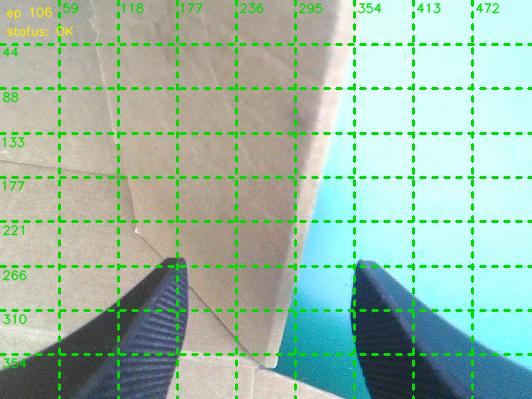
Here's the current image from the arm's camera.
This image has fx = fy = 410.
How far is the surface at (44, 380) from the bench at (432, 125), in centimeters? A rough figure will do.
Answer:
roughly 23 centimetres
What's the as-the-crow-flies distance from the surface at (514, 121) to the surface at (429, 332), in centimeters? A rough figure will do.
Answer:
roughly 20 centimetres
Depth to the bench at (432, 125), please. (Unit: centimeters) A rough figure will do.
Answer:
roughly 24 centimetres
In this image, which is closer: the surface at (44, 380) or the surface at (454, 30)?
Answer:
the surface at (44, 380)
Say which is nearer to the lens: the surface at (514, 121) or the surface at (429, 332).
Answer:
the surface at (429, 332)
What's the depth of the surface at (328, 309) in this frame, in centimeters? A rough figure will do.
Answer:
roughly 25 centimetres
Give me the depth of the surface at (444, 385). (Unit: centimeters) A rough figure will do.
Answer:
roughly 6 centimetres
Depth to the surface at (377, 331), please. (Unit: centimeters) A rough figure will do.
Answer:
roughly 10 centimetres
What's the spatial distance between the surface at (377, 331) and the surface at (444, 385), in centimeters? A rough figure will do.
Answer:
roughly 3 centimetres
